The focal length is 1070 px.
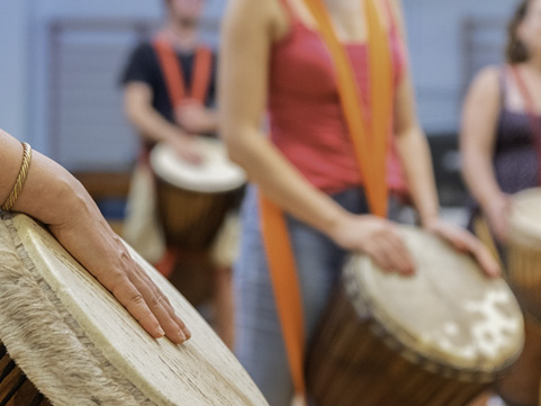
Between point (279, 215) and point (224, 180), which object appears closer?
point (279, 215)

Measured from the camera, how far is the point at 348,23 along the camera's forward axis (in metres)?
2.14

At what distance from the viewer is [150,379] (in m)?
0.85

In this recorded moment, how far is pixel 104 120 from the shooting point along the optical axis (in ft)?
28.1

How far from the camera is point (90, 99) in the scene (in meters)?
8.58

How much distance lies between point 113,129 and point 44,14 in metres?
1.13

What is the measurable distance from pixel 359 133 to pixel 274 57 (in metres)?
0.22

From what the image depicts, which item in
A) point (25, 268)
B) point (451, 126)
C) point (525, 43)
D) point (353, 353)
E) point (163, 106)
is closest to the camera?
point (25, 268)

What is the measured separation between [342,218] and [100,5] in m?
7.02

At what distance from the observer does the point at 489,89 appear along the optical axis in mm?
3546

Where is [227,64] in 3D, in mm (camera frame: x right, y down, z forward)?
(-83, -268, 2059)

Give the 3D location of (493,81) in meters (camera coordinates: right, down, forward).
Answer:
(0.74, -0.40, 3.56)

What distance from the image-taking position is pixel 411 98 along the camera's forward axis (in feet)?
7.54

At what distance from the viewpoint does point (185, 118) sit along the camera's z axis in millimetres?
4648

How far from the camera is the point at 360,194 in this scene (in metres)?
2.07

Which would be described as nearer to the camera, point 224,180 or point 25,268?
point 25,268

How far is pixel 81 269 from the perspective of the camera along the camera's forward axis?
939mm

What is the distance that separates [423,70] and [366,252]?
662cm

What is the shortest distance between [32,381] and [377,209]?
1268 mm

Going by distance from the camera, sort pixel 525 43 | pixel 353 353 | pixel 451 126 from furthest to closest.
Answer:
pixel 451 126
pixel 525 43
pixel 353 353

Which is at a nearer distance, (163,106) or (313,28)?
(313,28)

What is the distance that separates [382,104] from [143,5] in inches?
266

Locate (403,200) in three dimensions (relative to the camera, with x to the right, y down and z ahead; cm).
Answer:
(28, -1, 223)
